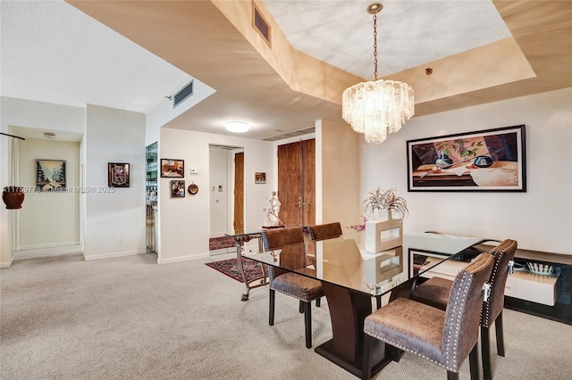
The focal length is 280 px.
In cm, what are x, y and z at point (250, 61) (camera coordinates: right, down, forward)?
(-29, -105, 227)

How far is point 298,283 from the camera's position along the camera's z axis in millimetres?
2309

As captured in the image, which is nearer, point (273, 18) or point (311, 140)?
point (273, 18)

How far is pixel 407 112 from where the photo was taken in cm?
265

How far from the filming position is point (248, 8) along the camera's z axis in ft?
6.45

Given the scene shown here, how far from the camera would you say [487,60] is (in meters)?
2.89

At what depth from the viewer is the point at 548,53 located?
218 cm

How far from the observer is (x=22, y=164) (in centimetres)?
591

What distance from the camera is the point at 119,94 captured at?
457 cm

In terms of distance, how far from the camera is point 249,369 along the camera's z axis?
1941 mm

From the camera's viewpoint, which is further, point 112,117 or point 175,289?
point 112,117

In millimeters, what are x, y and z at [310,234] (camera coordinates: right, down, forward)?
(267, 481, 3012)

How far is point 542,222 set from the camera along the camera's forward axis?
3105mm

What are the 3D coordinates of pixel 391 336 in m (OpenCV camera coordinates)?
(0.61, 0.85, 1.60)

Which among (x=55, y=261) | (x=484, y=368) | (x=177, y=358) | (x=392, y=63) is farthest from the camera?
(x=55, y=261)

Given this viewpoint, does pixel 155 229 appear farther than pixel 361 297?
Yes

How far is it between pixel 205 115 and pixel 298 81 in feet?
5.54

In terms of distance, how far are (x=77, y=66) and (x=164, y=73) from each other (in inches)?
41.2

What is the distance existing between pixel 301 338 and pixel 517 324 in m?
2.03

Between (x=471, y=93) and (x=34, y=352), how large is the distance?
478cm

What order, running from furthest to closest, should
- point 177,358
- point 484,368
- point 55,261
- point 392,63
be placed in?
point 55,261 > point 392,63 > point 177,358 > point 484,368

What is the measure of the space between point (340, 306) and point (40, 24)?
3.72 metres

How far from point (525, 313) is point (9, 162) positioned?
7577mm
